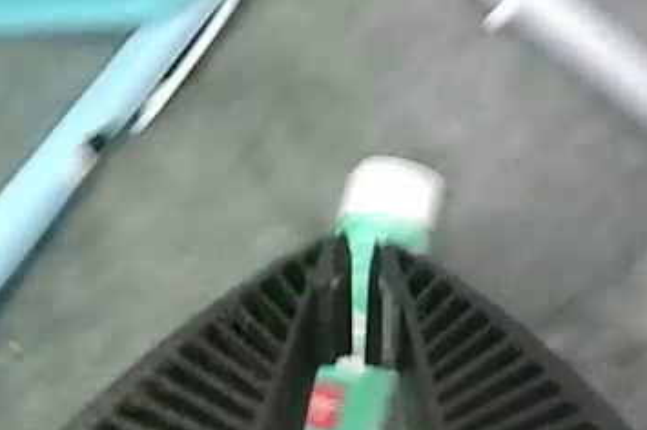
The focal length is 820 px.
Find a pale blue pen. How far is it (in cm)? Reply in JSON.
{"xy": [157, 57], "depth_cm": 18.3}
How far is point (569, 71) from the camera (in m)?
0.218
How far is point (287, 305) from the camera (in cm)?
11.4
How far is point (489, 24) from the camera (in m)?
0.215
